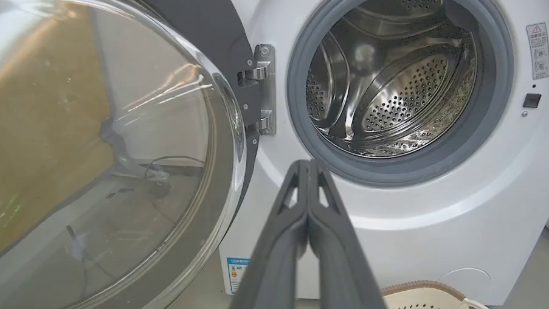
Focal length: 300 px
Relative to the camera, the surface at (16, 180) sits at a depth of 24.2 cm.
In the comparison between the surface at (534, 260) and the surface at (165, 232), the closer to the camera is the surface at (165, 232).
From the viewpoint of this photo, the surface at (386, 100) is 77.5 cm away.
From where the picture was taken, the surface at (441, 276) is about 55.2 cm away.
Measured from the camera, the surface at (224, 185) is 32.5 cm away.
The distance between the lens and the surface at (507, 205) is 46.1 cm.
